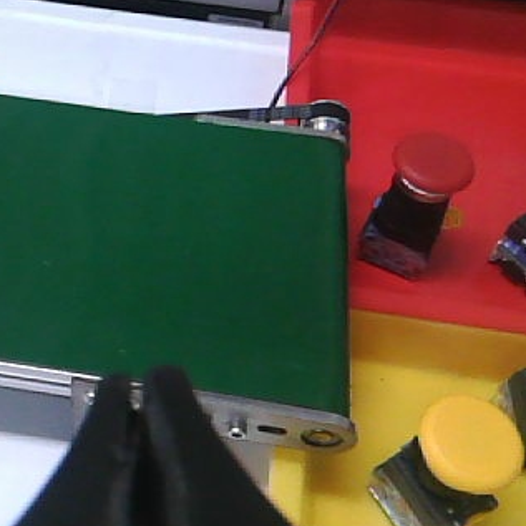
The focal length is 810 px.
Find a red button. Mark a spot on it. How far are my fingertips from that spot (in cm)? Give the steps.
Where the fingertips would meet: at (149, 435), depth ~ 11.7 cm
Red button: at (432, 161), depth ~ 38.7 cm
Ahead = object depth - fingertip depth = 38.7 - 11.7 = 27.0 cm
Right of the fingertips ~ 13.6 cm
Down from the fingertips ~ -5.7 cm
Straight-line distance = sqrt(ahead**2 + right**2 + down**2) = sqrt(27.0**2 + 13.6**2 + (-5.7)**2) = 30.8 cm
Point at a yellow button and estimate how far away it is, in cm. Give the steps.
Location: (468, 440)
Edge pixels: (424, 459), (514, 429)
Size in pixels = sqrt((514 - 424)**2 + (459 - 429)**2) = 95 px
Actual size ~ 3.6 cm
Distance from the camera = focal length * actual size / size in pixels = 810 * 3.6 / 95 = 30.7 cm
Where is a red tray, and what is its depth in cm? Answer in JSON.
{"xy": [521, 78], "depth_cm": 53.8}
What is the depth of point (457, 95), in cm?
52.7
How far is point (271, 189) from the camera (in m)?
0.385
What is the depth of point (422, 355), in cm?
39.9
